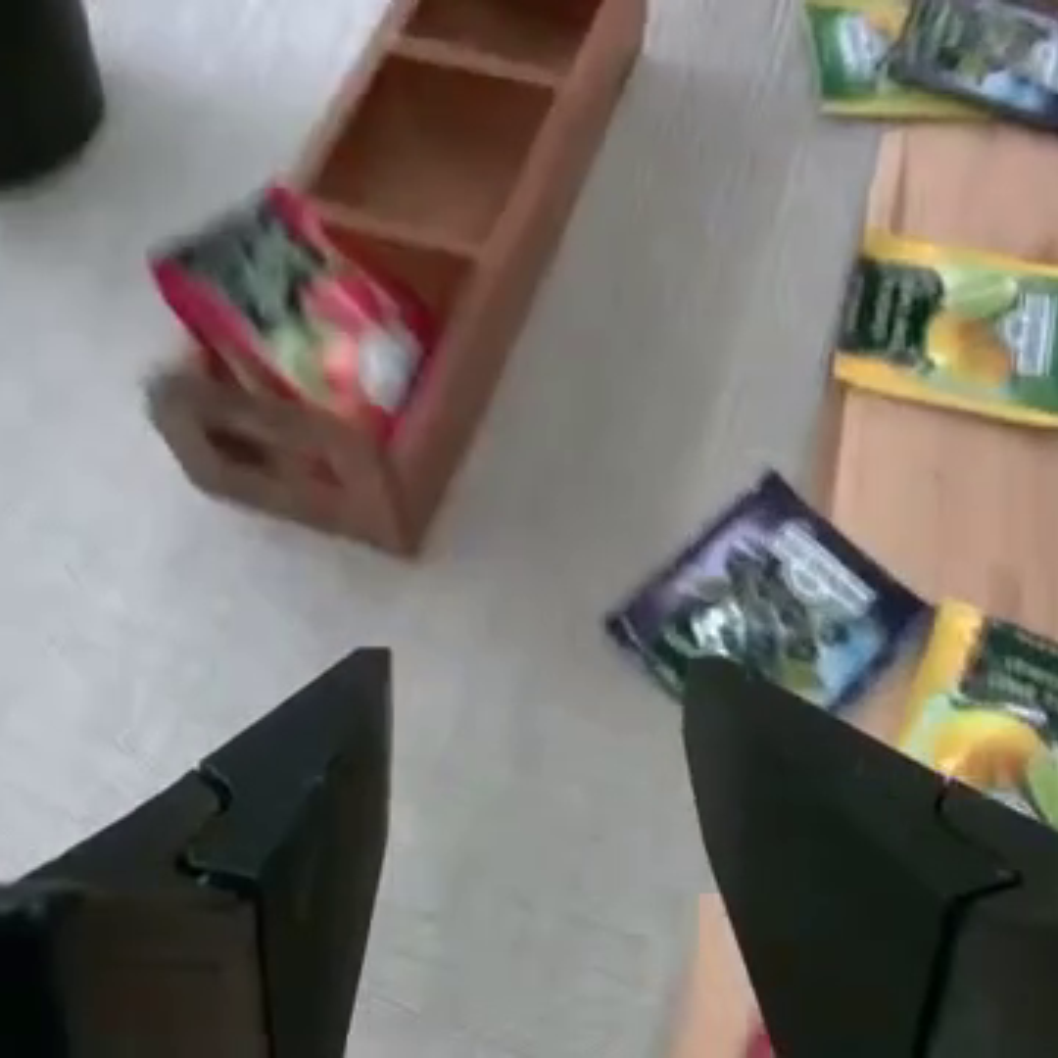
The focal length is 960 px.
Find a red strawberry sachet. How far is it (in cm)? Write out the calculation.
Location: (310, 333)
Edge pixels: (198, 233), (397, 412)
Apparent size = √((397 − 198)² + (412 − 233)²) = 268 px
True size ≈ 7.5 cm
Distance = focal length × true size ÷ apparent size = 960 × 7.5 ÷ 268 = 26.9 cm
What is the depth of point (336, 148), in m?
0.314
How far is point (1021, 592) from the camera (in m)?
0.284
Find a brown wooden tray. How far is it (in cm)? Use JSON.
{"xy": [448, 160], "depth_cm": 35.4}
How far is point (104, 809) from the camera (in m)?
0.270
